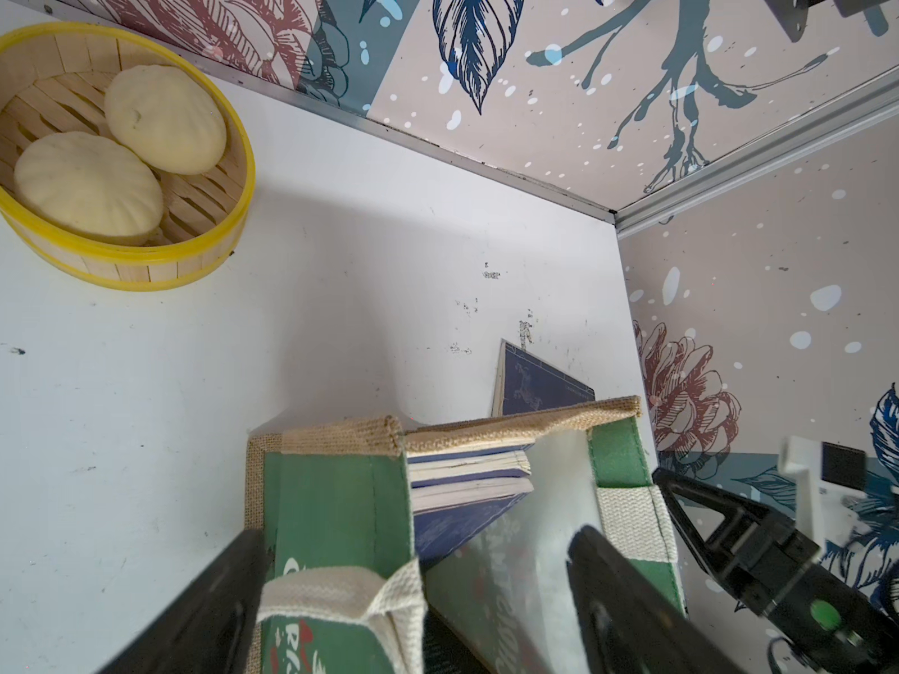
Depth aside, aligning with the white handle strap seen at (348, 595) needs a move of 2.3 centimeters to the left and 5.0 centimeters down.
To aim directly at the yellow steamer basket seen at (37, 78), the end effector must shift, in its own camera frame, up.
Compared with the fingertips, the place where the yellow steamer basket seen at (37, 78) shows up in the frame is higher.
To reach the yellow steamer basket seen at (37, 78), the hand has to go left.
